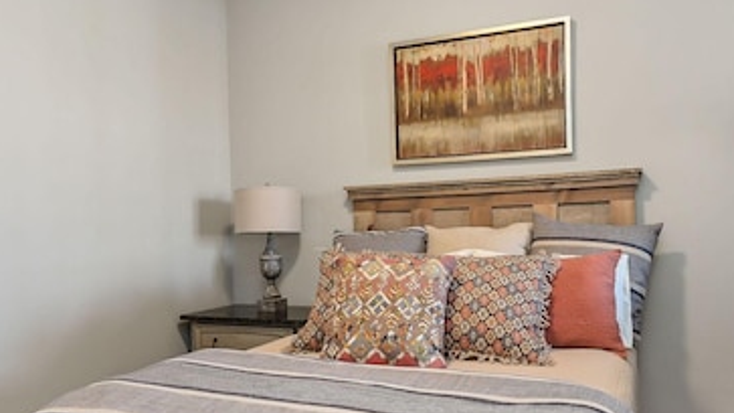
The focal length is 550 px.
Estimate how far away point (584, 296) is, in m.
2.000
